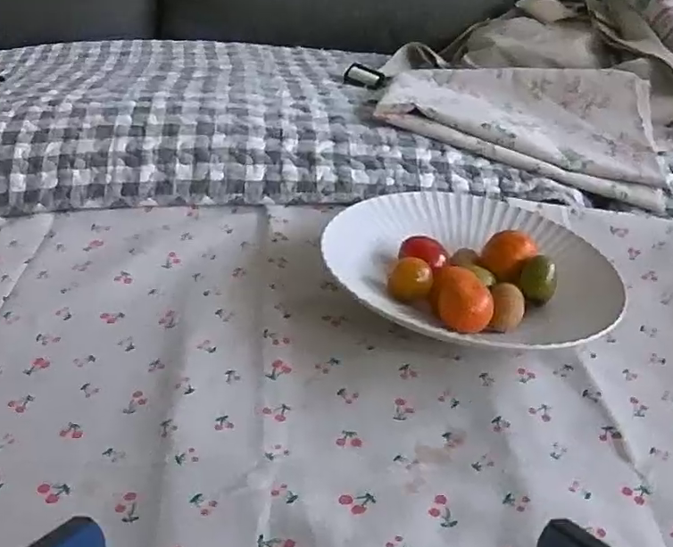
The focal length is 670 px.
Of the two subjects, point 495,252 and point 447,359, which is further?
point 495,252

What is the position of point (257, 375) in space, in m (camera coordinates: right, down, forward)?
(-0.047, 0.059, 0.386)

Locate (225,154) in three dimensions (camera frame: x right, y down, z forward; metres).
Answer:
(-0.098, -0.107, 0.581)

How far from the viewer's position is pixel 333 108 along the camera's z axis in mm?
669

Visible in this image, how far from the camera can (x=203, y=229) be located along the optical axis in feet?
1.751

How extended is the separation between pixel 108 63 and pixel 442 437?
2.375 feet

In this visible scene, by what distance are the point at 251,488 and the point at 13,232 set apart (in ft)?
1.165

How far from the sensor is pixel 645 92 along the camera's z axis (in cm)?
70.4

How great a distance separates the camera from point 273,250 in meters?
0.508

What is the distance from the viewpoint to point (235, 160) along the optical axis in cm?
58.0

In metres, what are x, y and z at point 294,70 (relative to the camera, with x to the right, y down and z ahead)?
(-0.055, -0.274, 0.866)

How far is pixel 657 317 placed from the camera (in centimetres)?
46.7

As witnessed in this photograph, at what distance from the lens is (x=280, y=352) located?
1.330 ft

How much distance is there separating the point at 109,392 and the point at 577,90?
2.040ft

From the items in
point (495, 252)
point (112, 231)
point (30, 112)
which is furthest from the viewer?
point (30, 112)

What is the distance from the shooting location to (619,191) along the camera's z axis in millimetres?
604

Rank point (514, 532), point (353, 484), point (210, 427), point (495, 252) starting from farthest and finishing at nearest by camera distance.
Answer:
point (495, 252) > point (210, 427) > point (353, 484) > point (514, 532)

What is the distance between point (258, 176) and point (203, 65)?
0.353 meters

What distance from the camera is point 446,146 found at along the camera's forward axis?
627 mm

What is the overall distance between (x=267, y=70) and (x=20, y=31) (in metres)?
0.457

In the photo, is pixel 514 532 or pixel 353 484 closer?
pixel 514 532

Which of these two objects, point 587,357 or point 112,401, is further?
point 587,357

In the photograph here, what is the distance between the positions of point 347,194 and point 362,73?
291 mm
